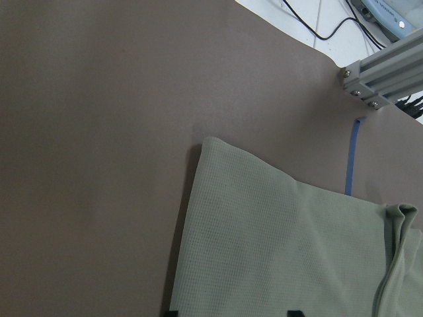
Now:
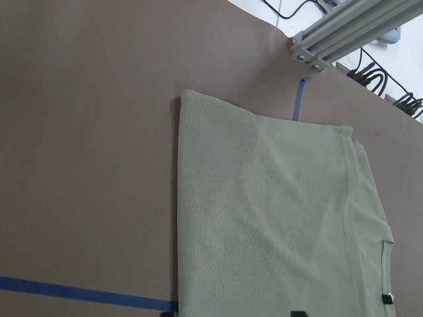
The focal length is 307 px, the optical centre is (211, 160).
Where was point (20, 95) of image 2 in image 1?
out of view
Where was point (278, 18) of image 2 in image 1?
[315, 39]
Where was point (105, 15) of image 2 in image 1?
[107, 41]
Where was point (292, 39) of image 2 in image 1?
[345, 71]
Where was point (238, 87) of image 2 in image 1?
[280, 134]
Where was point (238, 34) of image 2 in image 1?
[280, 64]
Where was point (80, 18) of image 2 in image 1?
[73, 46]
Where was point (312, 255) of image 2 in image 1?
out of view
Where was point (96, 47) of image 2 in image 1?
[92, 87]
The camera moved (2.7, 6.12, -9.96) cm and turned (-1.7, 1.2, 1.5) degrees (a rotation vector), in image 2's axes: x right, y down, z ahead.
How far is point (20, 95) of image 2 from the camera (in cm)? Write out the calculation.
Match in image 1: out of view, so can't triangulate
Depth ≈ 29.0 cm
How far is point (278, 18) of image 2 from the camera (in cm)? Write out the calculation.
Match in image 1: (315, 39)
Lens distortion: small
Without the rotation = (315, 39) rotated by (1.7, -1.2, -1.5) degrees = (306, 27)
Parallax in x = 306 − 278 = 28 px
Pixels from centre = 306 − 211 = 95 px
Depth = (focal length × move right − pixels from centre × move ahead) ÷ parallax = (307 × 2.7 − 95 × (-9.96)) ÷ 28 = (828.9 − (-946.2)) ÷ 28 = 1775.1 ÷ 28 = 63.4 cm
